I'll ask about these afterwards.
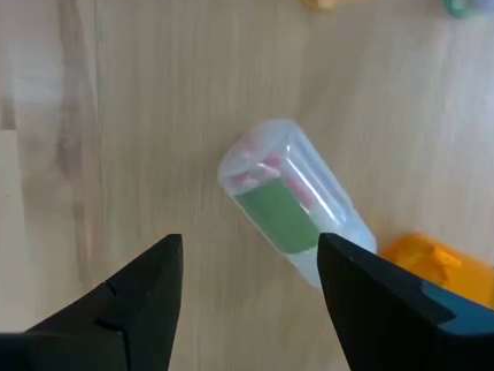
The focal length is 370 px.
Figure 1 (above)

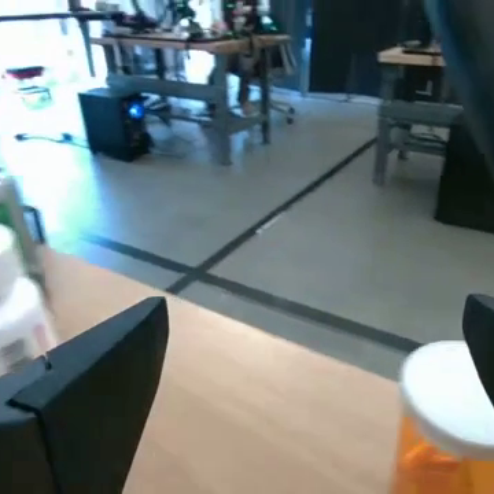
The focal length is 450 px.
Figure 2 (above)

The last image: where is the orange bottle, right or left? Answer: Right.
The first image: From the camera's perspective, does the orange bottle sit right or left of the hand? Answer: Right.
